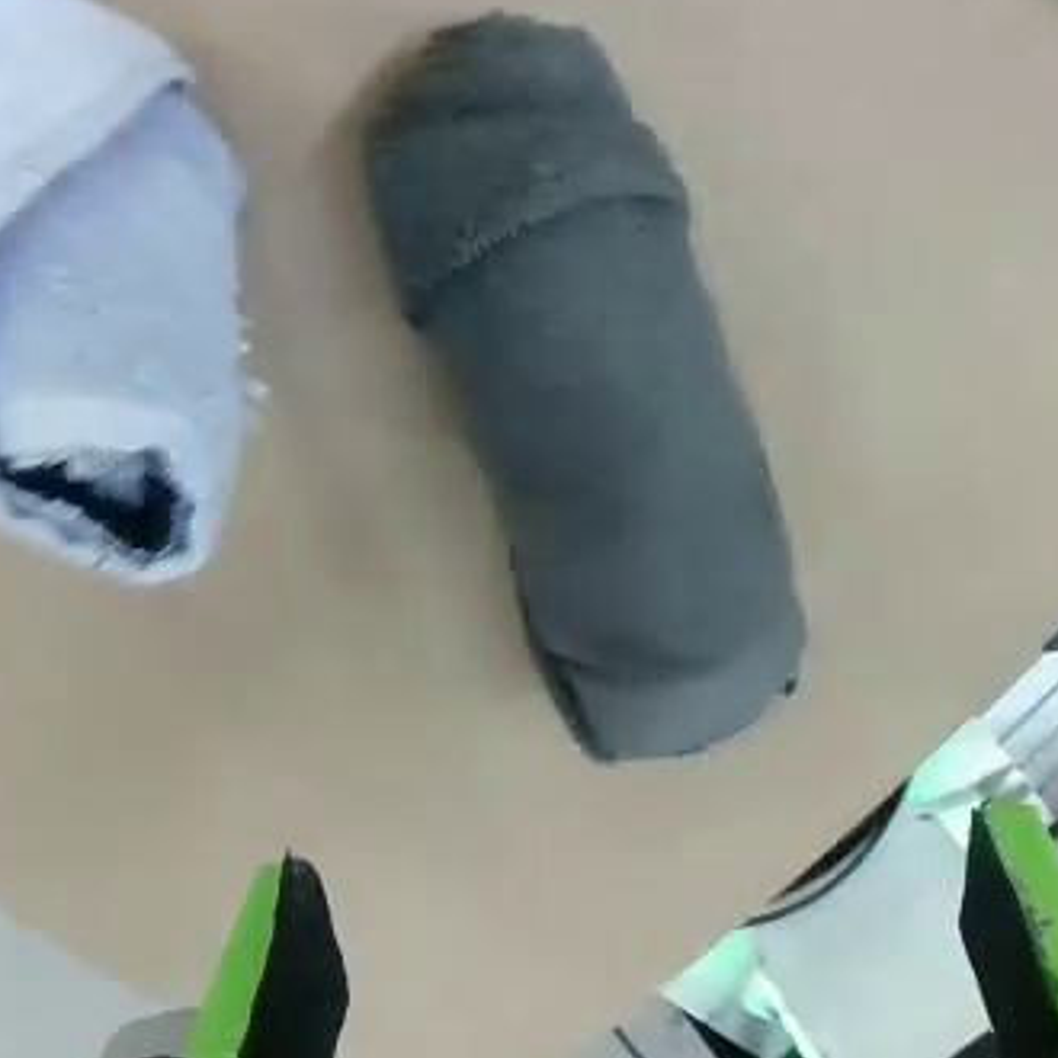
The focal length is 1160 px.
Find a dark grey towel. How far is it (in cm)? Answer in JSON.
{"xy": [524, 197], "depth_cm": 25.8}
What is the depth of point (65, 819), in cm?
36.7
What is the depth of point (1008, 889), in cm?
11.3
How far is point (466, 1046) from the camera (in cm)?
44.3
